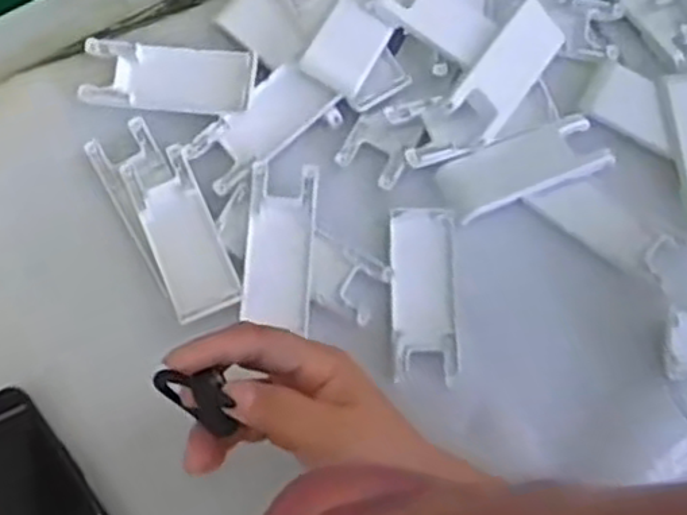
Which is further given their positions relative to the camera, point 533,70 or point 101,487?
point 533,70

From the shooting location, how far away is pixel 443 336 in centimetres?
50.1

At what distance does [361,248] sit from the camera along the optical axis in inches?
19.97

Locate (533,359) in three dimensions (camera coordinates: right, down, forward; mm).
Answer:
(110, 59, 507)

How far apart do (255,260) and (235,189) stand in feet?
0.146

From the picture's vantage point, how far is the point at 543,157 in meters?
0.525

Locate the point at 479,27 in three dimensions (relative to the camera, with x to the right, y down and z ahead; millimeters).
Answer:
(83, -140, 533)

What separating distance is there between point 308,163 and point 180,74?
9.4 cm

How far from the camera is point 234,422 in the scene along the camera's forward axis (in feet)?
1.260

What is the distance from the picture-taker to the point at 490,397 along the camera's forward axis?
496 mm

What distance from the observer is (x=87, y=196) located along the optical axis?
0.509 m

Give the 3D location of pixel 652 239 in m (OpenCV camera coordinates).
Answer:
(0.179, -0.011, 0.512)

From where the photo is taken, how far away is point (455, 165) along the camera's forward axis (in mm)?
521

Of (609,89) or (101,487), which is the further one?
(609,89)

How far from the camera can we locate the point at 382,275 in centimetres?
50.5

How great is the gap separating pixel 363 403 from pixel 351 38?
22.6 cm

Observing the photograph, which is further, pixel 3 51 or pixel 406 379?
pixel 3 51

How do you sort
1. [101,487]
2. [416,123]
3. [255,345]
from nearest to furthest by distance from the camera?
[255,345]
[101,487]
[416,123]

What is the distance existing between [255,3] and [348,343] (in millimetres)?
216

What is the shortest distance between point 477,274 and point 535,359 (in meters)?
0.059

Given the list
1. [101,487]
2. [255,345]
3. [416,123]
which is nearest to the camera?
[255,345]

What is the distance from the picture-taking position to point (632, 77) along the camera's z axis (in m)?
0.541
